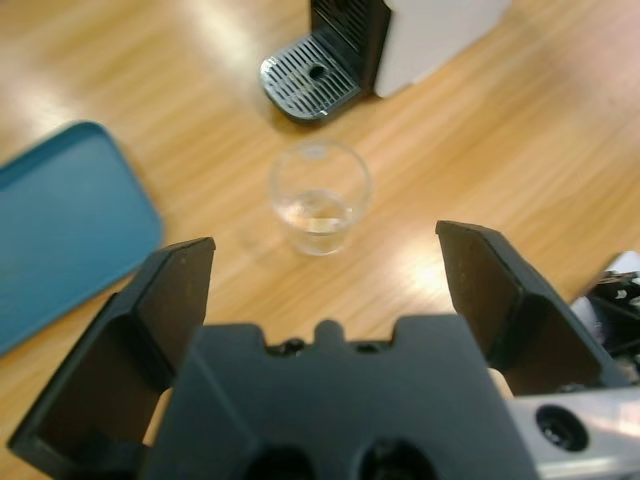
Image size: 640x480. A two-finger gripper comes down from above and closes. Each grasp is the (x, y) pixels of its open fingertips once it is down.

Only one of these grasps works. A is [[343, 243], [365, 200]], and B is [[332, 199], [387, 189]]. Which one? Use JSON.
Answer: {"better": "B", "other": "finger_hits_object"}

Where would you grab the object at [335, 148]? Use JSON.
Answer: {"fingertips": [[344, 199], [379, 200]]}

